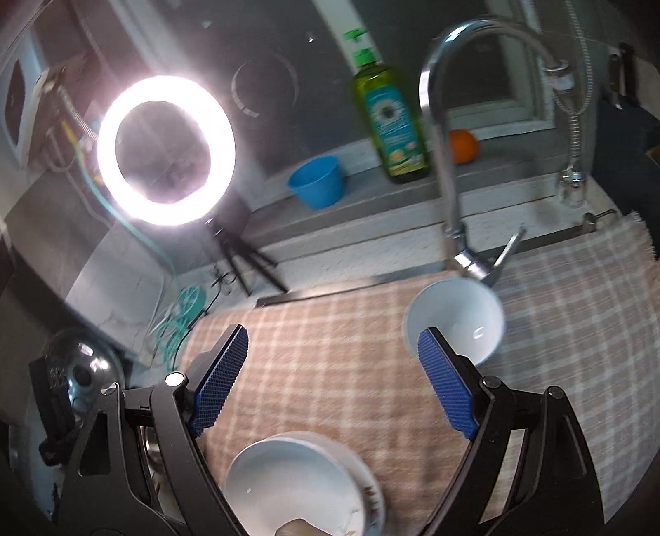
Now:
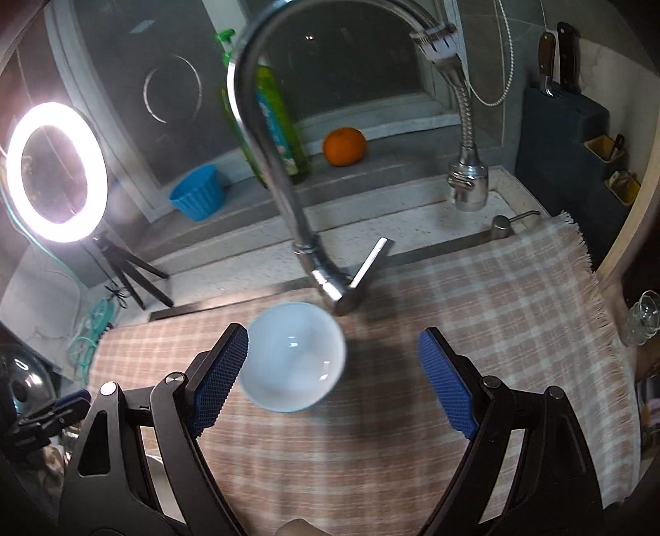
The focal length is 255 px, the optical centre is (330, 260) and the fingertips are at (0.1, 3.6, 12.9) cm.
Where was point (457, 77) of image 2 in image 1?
[571, 103]
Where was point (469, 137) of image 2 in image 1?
[575, 148]
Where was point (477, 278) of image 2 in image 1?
[576, 264]
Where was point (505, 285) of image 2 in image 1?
[596, 271]
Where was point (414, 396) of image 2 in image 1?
[540, 359]
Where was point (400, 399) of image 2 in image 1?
[530, 362]
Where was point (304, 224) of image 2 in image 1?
[457, 209]
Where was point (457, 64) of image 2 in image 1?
[573, 94]
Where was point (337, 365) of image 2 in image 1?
[497, 333]
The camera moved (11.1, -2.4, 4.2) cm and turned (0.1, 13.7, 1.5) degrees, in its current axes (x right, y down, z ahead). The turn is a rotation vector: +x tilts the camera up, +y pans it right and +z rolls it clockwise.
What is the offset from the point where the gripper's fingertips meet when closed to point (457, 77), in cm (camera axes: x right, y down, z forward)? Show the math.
Match in image 1: (571, 103)
Lens distortion: too large to triangulate
Estimated depth ≈ 15.0 cm
Right of the camera ≈ 10.4 cm
Down from the camera ≈ -15.1 cm
Offset = (right, down, depth) - fingertips = (10.4, -15.1, 15.0) - (0.1, 3.6, 12.9) = (10.3, -18.7, 2.1) cm
Is that point where the fingertips would close? no
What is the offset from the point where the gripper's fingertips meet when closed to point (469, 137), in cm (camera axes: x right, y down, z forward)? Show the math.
Match in image 1: (575, 148)
Lens distortion: too large to triangulate
Estimated depth ≈ 19.7 cm
Right of the camera ≈ 13.3 cm
Down from the camera ≈ -11.8 cm
Offset = (right, down, depth) - fingertips = (13.3, -11.8, 19.7) - (0.1, 3.6, 12.9) = (13.2, -15.4, 6.8) cm
Is that point where the fingertips would close? no
